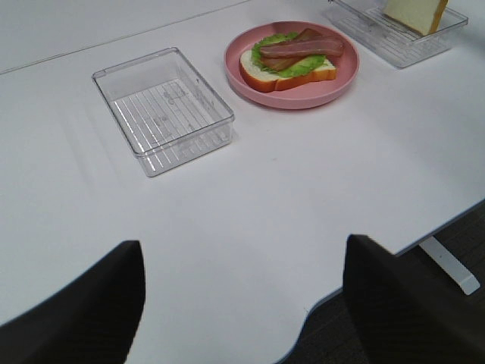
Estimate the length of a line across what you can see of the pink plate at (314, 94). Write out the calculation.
True span ≈ 20.5 cm
Opposite edges: (225, 65), (358, 65)
Apparent span = 358 − 225 = 133 px
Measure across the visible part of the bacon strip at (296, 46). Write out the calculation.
True span ≈ 13.2 cm
Opposite edges: (260, 48), (342, 45)
Apparent span = √((342 − 260)² + (48 − 45)²) = 82 px
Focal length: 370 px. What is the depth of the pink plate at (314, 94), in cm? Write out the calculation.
Distance from the camera = focal length × true span ÷ apparent span = 370 × 20.5 ÷ 133 = 57.0 cm
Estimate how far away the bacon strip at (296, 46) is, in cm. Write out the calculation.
Distance from the camera = focal length × true span ÷ apparent span = 370 × 13.2 ÷ 82 = 59.6 cm
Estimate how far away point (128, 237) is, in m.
0.413
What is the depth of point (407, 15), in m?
0.668
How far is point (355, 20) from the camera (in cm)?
64.7
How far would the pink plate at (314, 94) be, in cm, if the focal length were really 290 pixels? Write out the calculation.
Distance from the camera = focal length × true span ÷ apparent span = 290 × 20.5 ÷ 133 = 44.7 cm
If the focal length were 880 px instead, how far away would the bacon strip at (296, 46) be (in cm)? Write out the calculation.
Distance from the camera = focal length × true span ÷ apparent span = 880 × 13.2 ÷ 82 = 141.7 cm
